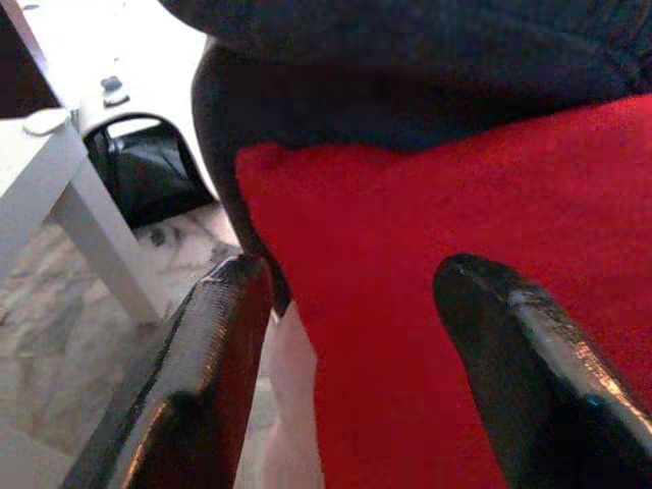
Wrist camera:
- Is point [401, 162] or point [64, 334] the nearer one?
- point [401, 162]
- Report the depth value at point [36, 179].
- around 40.1 cm
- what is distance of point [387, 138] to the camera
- around 20.6 cm
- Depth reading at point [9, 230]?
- around 36.3 cm
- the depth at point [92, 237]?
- around 52.6 cm
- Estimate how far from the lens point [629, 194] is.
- around 14.7 cm
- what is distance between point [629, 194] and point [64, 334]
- around 83.0 cm
